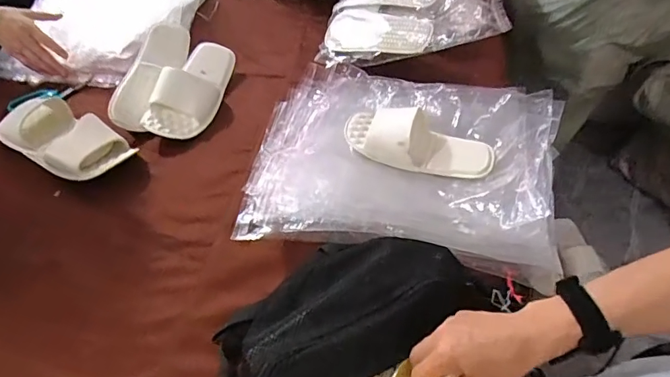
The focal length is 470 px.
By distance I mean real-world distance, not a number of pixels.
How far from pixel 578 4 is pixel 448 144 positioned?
0.82 meters

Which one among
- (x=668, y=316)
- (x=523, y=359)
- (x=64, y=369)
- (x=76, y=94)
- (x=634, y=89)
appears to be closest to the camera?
(x=668, y=316)

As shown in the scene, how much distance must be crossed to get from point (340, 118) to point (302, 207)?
0.20 m

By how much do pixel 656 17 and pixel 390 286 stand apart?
44.23 inches

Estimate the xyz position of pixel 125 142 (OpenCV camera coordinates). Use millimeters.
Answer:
(-328, -74, 753)

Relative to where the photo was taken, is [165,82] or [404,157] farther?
[165,82]

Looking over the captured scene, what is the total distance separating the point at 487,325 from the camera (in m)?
0.44

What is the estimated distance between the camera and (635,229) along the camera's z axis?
1.53 m

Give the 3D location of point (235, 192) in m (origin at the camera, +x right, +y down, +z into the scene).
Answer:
(-0.142, 0.004, 0.685)

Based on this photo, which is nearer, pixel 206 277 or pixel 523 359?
pixel 523 359

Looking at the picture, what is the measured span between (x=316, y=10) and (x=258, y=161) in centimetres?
48.5

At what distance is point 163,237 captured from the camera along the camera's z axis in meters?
0.67

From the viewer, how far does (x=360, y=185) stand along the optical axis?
0.65 m

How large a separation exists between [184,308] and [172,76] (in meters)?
0.39

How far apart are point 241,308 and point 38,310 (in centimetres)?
25.8

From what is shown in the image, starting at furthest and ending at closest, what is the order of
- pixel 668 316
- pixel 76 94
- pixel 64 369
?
pixel 76 94 → pixel 64 369 → pixel 668 316

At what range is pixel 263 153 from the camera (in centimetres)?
72.6

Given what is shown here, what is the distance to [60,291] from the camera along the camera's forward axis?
2.065 feet

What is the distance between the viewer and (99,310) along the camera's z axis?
0.61 metres

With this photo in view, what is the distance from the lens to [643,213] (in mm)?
1532

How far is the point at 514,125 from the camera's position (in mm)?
699

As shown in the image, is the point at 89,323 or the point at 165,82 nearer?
the point at 89,323

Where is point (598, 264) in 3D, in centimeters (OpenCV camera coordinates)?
(79.3, 22.8, 138.0)
